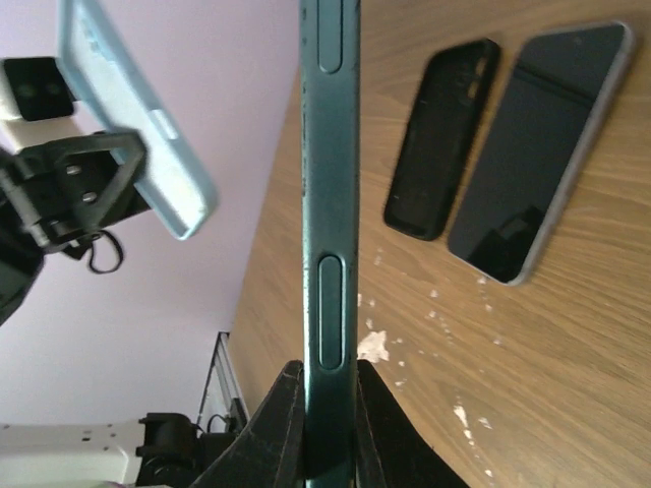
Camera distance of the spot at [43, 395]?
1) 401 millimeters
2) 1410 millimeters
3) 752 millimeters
3
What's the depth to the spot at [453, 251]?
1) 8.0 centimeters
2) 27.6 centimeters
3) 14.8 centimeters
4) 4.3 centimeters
2
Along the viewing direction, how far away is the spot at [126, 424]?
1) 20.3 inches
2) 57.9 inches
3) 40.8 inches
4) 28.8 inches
1
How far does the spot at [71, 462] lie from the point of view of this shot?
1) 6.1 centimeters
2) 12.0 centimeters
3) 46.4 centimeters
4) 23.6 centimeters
3
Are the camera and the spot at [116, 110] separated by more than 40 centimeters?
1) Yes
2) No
2
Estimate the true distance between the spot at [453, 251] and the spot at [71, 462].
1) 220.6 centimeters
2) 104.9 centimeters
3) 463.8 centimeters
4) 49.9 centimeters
4
